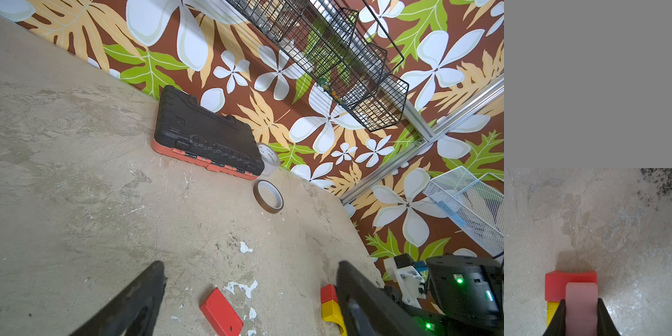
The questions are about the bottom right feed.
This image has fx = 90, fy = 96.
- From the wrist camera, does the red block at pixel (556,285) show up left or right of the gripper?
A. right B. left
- B
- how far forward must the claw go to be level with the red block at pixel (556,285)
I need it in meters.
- 0.019 meters
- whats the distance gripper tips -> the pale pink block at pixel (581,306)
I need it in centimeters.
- 1.4 centimeters
